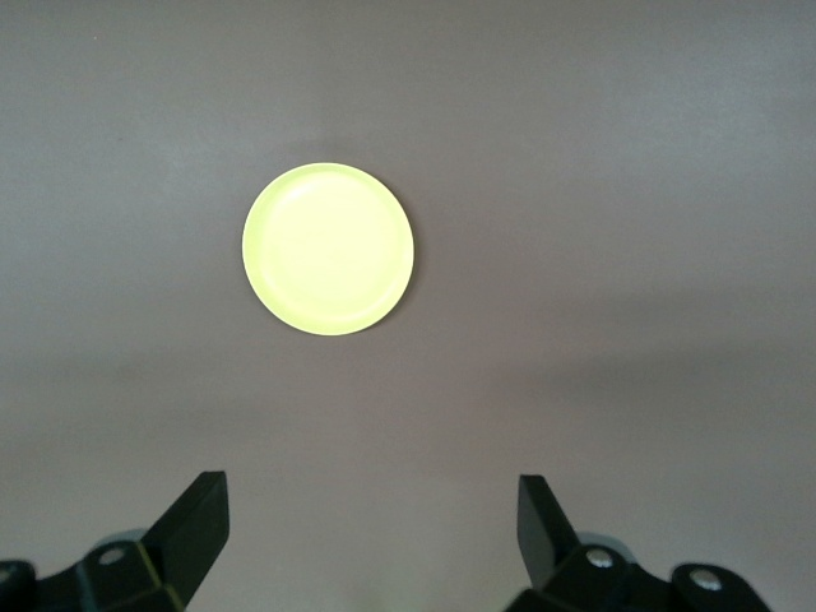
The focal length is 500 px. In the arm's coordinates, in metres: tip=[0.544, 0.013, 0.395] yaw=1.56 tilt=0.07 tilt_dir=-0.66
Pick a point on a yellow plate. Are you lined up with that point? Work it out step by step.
Yellow plate: pixel (327, 232)
Spot straight below the gripper: (413, 300)
Offset right in the picture ≈ -0.094 m
Offset up in the picture ≈ 0.077 m
Picture right, in the arm's axes = (cos(yaw), sin(yaw)) = (cos(1.56), sin(1.56)) = (0.011, 1.000)
Picture up, in the arm's axes = (-sin(yaw), cos(yaw)) = (-1.000, 0.011)
Move = offset right · picture right + offset up · picture up = -0.094 · (0.011, 1.000) + 0.077 · (-1.000, 0.011) = (-0.078, -0.093) m
Goal = tip + move = (0.544, 0.013) + (-0.078, -0.093) = (0.466, -0.080) m
Length of the move = √((-0.078)² + (-0.093)²) = 0.121 m
Lined up (within 0.02 m)? 0.121 ≥ 0.02, so no
